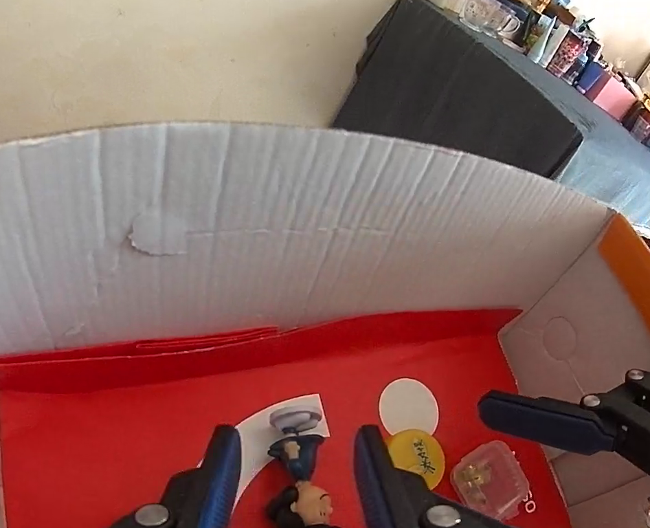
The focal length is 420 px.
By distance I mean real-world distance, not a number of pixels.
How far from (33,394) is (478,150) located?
846mm

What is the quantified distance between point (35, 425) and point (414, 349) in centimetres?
17.6

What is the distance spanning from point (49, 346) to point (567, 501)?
0.261 m

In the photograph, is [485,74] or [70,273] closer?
[70,273]

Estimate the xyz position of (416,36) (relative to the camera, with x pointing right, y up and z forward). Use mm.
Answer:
(229, 569, 921)

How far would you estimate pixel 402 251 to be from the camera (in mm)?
154

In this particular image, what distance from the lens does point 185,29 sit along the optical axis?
2.909 feet

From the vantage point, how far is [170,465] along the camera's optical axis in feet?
0.443

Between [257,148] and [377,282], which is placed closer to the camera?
[257,148]

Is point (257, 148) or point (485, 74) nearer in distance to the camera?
point (257, 148)

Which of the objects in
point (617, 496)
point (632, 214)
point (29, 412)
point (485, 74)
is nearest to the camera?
point (29, 412)

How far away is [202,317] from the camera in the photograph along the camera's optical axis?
0.465 feet

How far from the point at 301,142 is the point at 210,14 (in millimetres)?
1009

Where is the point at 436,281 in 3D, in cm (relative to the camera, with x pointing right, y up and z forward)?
(4.8, -0.7, 17.5)

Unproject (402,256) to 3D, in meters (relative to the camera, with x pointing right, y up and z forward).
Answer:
(0.029, 0.003, 0.156)

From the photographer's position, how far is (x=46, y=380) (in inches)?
4.95

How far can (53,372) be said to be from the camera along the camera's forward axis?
0.408ft

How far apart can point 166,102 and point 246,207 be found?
1.088m

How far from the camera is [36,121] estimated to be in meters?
0.889

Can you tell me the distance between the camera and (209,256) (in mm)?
124

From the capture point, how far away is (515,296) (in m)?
0.206

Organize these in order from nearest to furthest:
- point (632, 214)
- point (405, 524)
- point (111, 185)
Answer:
point (405, 524)
point (111, 185)
point (632, 214)

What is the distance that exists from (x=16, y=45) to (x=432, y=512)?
1.146 meters
